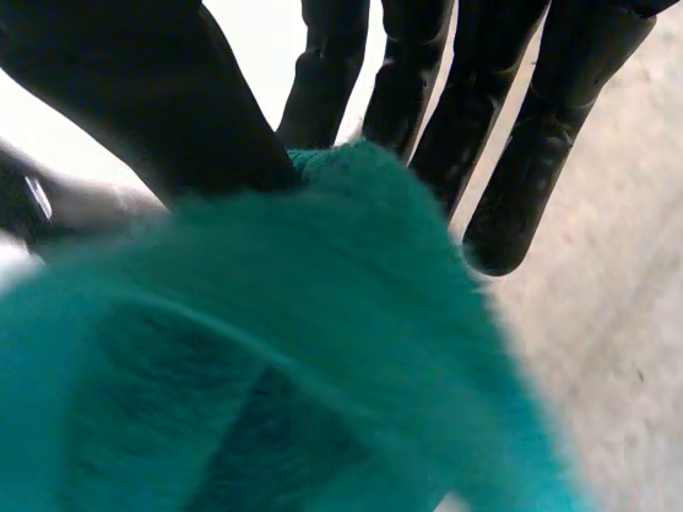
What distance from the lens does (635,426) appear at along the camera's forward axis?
572 millimetres

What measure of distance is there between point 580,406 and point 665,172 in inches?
12.94

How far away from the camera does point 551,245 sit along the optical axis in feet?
2.278

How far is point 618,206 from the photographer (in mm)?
656

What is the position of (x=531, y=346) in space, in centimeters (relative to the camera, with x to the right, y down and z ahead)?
(26.6, 12.6, 67.0)

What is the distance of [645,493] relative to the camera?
0.549 meters

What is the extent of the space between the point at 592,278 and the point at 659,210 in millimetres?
121

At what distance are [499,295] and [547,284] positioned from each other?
0.069 m

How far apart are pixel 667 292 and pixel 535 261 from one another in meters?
0.168

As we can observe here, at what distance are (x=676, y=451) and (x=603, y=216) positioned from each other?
1.000 ft

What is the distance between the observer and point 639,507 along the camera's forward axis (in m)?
0.548

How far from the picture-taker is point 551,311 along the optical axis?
0.669 meters

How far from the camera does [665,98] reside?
65.8 cm

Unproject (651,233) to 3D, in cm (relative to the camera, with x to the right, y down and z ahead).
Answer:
(40.4, -3.0, 62.2)

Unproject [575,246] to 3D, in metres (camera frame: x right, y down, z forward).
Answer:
(0.329, -0.013, 0.674)

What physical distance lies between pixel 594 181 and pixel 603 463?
377mm

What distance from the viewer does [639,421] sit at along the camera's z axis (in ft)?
1.877

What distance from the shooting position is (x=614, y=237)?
2.124 ft
